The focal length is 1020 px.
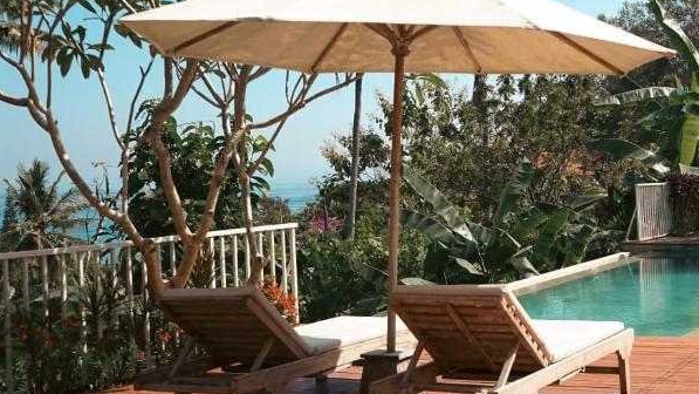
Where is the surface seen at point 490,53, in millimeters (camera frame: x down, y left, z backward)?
(-836, -818, -5887)

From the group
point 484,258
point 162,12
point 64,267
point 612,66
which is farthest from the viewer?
point 484,258

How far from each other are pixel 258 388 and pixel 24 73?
2485 mm

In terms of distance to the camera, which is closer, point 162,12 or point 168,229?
point 162,12

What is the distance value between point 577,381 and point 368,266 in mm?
4782

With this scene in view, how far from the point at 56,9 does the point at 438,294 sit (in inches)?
159

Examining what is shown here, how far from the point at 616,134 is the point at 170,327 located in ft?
70.9

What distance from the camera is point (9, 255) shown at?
5.86 meters

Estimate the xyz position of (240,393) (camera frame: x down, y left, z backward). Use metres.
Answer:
(0.92, 0.50, -4.89)

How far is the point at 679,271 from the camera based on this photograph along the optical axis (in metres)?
13.4

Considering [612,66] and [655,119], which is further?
[655,119]

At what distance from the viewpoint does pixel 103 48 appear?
21.9 feet

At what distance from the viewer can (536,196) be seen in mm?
16887

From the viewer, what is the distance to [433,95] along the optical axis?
1796 centimetres

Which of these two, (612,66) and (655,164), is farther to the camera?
(655,164)

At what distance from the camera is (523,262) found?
38.9 feet

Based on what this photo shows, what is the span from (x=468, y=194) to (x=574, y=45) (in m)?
11.4

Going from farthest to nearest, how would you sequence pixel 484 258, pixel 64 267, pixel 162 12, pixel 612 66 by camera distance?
pixel 484 258 → pixel 64 267 → pixel 612 66 → pixel 162 12

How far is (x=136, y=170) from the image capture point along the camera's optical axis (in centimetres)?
1219

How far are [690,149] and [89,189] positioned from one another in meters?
11.7

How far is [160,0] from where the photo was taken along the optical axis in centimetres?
669

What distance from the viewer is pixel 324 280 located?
11975 mm

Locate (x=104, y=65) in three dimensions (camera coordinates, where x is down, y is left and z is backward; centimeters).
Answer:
(-84, 155, -663)
